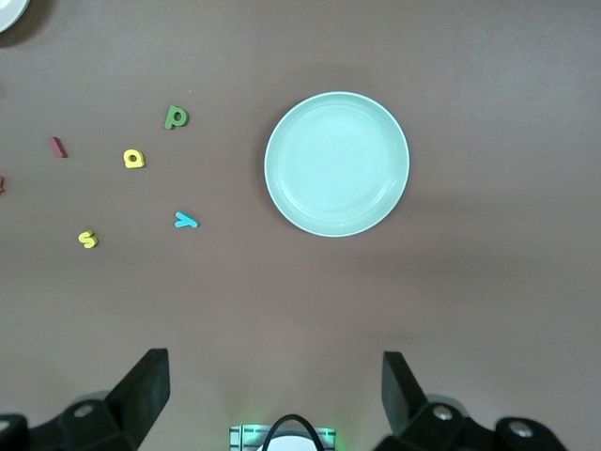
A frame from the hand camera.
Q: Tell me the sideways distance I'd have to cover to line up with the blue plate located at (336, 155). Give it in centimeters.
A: Right: 6.2 centimeters.
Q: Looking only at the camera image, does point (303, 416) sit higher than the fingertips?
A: No.
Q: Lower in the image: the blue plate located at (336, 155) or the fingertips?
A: The fingertips.
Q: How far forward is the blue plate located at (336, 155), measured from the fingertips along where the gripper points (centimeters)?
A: ~36.4 centimeters.
